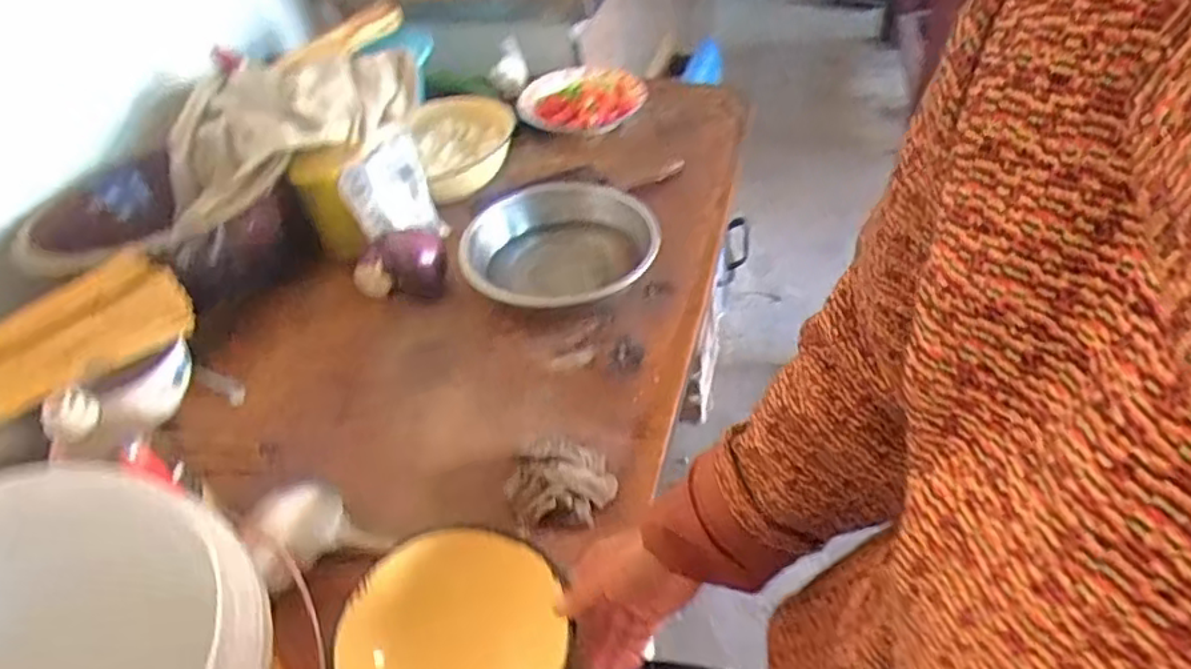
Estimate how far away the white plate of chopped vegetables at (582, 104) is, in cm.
126.6
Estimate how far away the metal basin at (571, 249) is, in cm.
94.6
